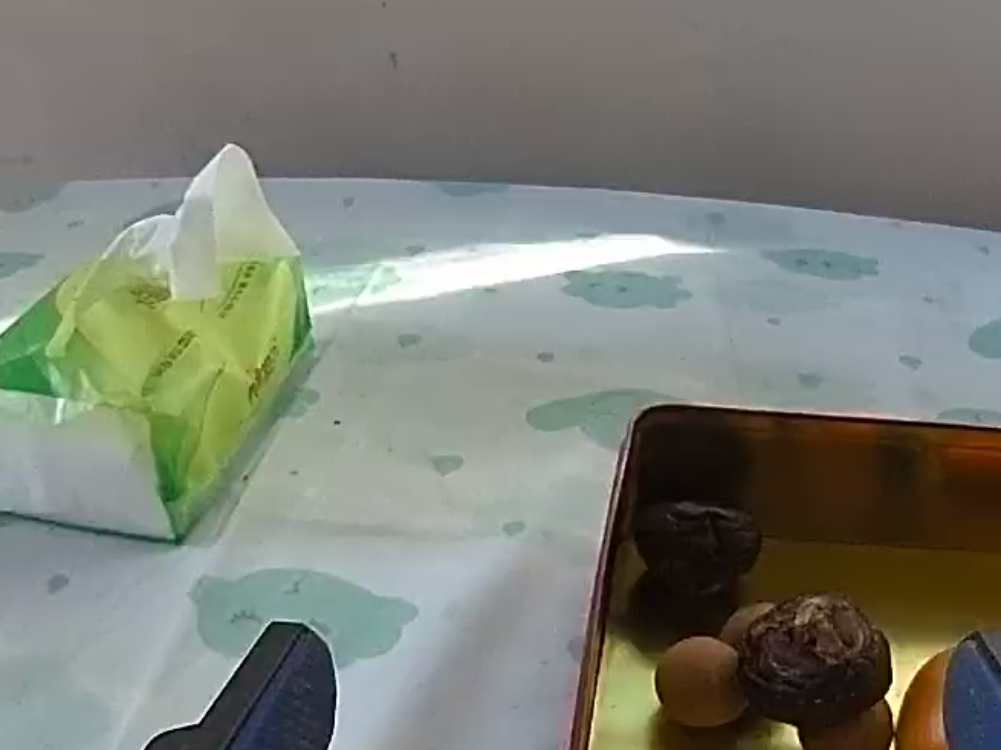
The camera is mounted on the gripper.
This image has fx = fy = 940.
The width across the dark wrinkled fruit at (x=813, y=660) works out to 4 cm.
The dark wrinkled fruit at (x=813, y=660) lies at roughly 21 cm from the camera.
